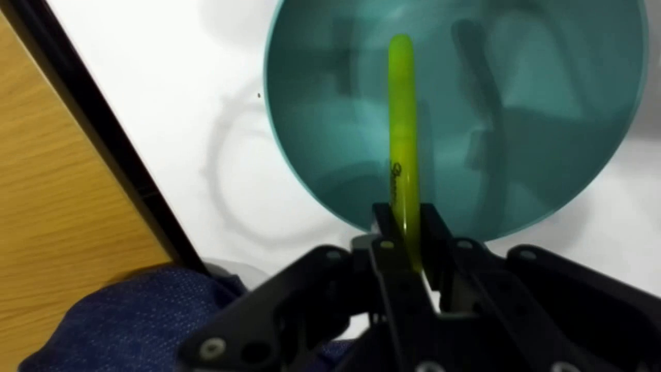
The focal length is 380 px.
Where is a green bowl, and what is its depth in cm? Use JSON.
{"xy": [531, 67], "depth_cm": 22.0}
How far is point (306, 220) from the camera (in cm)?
30.2
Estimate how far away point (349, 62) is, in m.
0.235
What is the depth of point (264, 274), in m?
0.336
